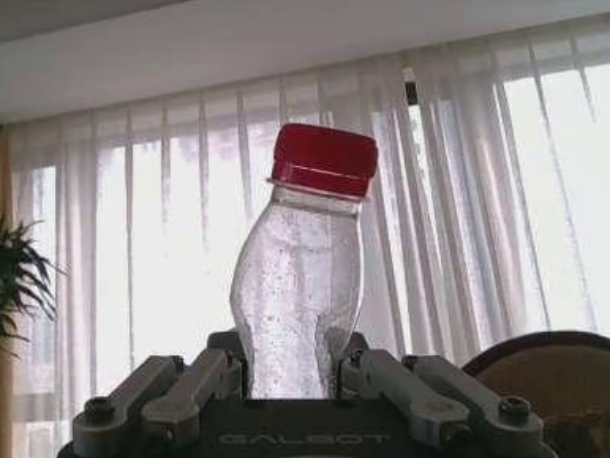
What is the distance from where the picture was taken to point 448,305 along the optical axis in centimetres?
252.3

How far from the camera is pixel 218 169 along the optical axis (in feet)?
9.194

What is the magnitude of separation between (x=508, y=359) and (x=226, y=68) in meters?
1.574

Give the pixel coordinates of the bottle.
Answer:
[301,285]

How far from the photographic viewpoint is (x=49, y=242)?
114.22 inches

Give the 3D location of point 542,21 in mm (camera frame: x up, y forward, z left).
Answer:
(827, 2494, -942)

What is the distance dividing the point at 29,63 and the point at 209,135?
2.832 ft

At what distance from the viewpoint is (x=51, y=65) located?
2319mm

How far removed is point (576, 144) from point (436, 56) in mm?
691

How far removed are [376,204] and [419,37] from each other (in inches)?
27.48

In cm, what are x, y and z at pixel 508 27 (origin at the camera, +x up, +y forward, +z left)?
(81.5, 252.6, -81.7)

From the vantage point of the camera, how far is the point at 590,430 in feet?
5.091

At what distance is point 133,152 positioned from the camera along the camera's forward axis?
2902 mm

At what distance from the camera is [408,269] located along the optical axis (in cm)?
257.6

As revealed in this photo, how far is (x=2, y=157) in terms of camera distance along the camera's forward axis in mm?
2905
